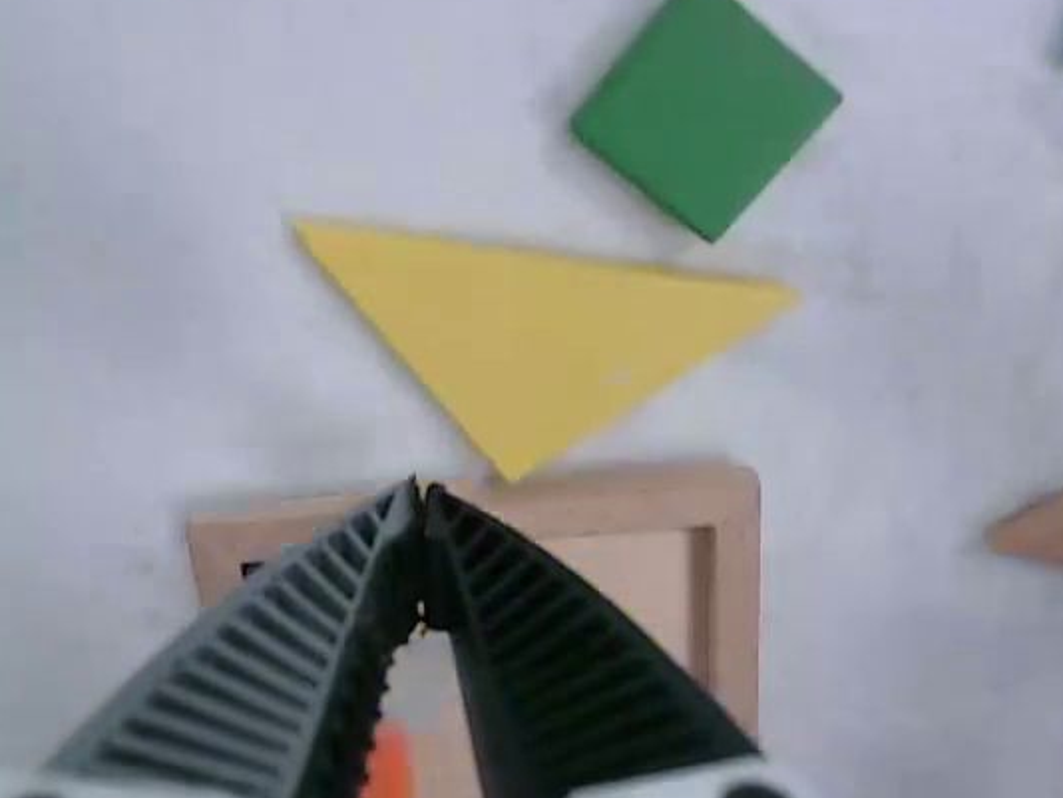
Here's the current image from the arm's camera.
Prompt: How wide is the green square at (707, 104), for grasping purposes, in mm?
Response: Around 35 millimeters

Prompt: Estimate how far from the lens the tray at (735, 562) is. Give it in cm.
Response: Around 18.6 centimeters

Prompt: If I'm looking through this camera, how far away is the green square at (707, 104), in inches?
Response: Around 6.1 inches

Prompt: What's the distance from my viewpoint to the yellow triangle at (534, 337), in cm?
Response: Around 16.8 centimeters

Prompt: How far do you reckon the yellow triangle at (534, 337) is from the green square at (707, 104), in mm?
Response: Around 51 millimeters

